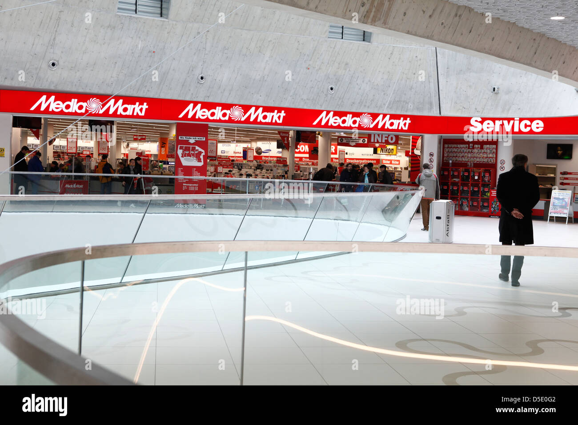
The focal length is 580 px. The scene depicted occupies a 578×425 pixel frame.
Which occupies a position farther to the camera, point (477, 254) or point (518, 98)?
point (518, 98)

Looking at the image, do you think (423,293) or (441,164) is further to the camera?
(441,164)

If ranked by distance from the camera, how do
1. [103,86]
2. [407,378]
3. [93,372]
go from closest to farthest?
1. [93,372]
2. [407,378]
3. [103,86]

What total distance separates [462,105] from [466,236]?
24.4 ft

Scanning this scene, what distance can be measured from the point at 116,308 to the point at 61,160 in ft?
48.7

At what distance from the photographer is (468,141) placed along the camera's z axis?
63.7 feet

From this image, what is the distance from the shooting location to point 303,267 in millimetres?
4953

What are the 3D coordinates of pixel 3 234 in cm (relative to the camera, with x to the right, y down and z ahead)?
(-444, 34, 900)

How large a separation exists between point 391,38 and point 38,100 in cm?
1016

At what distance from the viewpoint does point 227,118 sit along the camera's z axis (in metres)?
17.3

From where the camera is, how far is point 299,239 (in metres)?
11.1

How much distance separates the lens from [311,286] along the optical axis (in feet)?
15.3

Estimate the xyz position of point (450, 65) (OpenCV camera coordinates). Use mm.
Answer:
(5012, -4584, 17984)

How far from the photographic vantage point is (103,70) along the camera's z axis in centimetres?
1530

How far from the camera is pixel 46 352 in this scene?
1.59 meters

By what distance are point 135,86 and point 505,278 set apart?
13434 millimetres

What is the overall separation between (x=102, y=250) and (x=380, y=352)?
2.12 m

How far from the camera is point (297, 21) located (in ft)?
52.5

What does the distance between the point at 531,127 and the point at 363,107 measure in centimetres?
516

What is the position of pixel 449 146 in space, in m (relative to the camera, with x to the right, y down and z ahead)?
(5.55, -2.28, 19.95)

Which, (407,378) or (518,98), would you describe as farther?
(518,98)

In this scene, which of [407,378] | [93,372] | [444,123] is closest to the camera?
[93,372]

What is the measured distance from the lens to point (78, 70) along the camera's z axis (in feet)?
49.6
